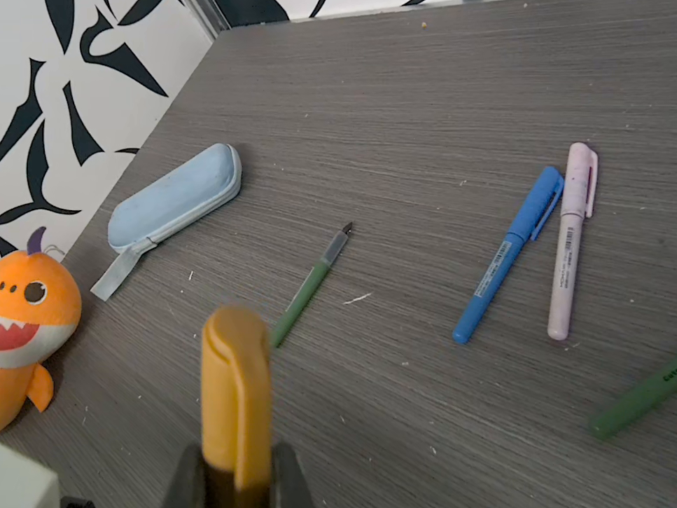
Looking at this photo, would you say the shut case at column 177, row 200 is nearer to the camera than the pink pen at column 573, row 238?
Nope
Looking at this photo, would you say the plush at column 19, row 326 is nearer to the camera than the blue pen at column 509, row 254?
Nope
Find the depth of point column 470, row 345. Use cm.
34.8 cm
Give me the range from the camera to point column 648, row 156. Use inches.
14.5 in
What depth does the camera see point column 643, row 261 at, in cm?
33.6 cm
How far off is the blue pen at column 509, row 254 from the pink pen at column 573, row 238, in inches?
1.5 in
